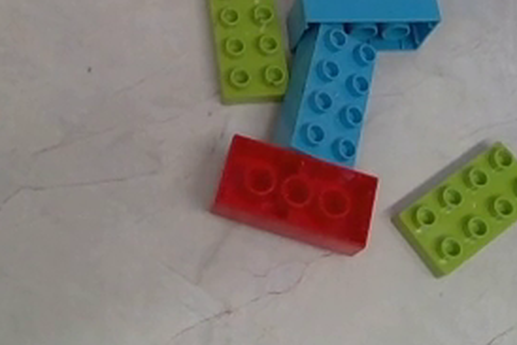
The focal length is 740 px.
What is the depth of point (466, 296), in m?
0.316
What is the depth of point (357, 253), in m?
0.321
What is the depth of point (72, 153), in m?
0.334
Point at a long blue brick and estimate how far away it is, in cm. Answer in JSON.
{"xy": [393, 17], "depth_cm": 33.6}
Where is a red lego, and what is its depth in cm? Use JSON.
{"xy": [287, 193], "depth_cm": 31.1}
